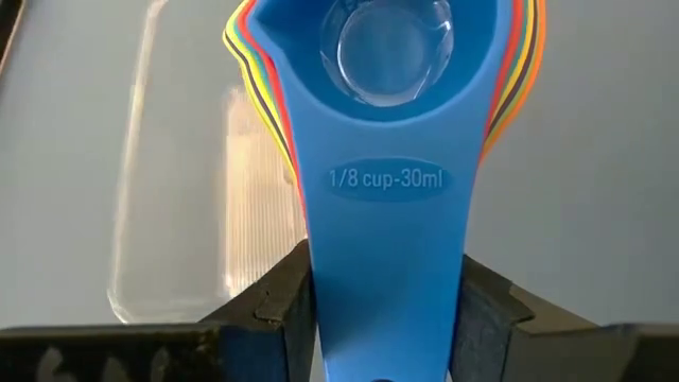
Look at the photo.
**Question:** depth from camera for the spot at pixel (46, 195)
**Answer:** about 32.0 centimetres

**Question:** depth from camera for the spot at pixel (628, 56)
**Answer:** about 29.8 centimetres

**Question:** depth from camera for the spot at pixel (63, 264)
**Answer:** about 29.5 centimetres

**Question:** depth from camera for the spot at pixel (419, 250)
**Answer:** about 8.2 centimetres

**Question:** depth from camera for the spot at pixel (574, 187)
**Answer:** about 26.6 centimetres

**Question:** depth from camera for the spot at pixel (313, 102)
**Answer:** about 7.5 centimetres

